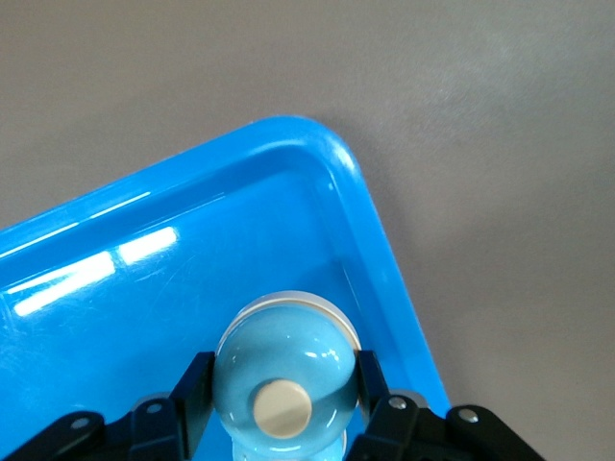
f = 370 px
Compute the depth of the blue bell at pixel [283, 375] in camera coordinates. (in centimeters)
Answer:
approximately 12.7 cm
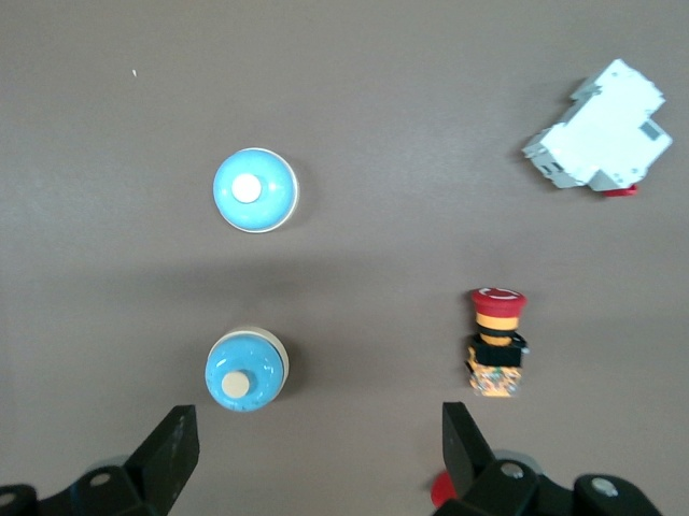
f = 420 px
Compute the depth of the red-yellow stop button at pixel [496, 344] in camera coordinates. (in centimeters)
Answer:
approximately 30.5 cm
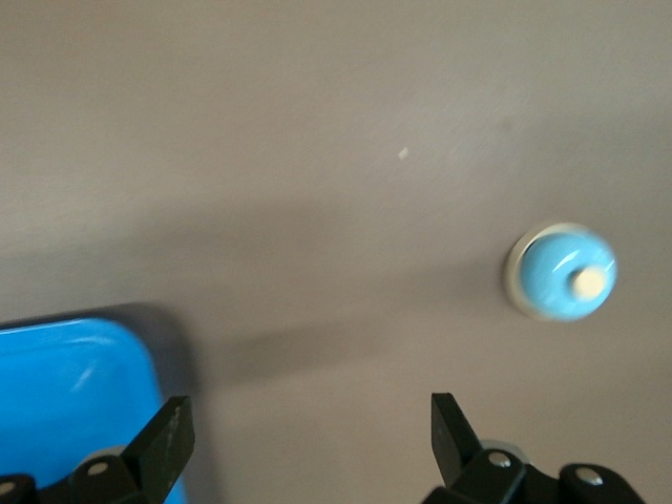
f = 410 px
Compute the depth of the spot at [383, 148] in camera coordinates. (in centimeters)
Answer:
approximately 26.9 cm
